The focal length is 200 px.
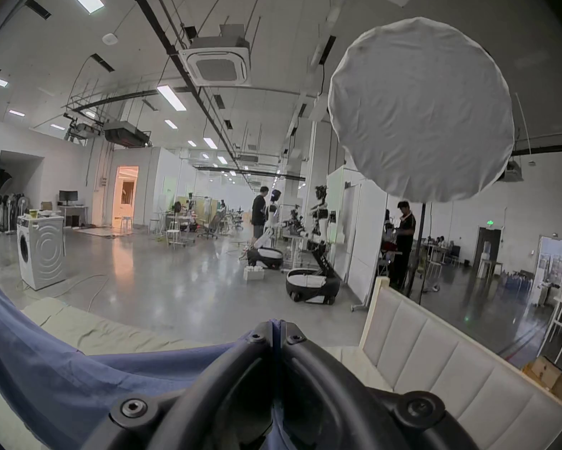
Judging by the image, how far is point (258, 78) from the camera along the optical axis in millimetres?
4974

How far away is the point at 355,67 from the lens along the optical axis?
0.634 meters

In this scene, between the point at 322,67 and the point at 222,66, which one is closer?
the point at 222,66

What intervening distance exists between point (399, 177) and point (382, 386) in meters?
0.929

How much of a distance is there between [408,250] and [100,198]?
9.116 metres

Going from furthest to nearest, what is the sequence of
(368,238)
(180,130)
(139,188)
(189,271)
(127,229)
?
(180,130) > (139,188) > (127,229) > (189,271) > (368,238)

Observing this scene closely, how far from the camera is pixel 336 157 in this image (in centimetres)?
590.4

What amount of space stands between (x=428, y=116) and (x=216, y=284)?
9.974 ft

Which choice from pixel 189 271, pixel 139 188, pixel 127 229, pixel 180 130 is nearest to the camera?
pixel 189 271

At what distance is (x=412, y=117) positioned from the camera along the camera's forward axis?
63.9cm

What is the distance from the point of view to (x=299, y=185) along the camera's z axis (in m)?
7.005

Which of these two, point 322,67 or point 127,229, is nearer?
point 322,67

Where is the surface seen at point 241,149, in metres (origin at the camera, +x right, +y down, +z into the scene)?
(-1.542, -3.002, 7.626)

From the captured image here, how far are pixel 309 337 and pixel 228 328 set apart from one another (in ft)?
2.628

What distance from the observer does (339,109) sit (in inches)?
31.72

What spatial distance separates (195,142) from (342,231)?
6.350 meters

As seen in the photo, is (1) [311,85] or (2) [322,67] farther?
(1) [311,85]

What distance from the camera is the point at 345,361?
30.41 inches

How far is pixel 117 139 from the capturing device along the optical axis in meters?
4.944

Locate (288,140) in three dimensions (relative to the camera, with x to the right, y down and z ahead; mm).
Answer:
(273, -3184, 7227)

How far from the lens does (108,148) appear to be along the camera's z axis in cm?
528.6

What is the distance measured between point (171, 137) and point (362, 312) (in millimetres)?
8044

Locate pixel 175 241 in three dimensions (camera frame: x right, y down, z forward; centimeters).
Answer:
(-273.2, 38.7, 477.6)
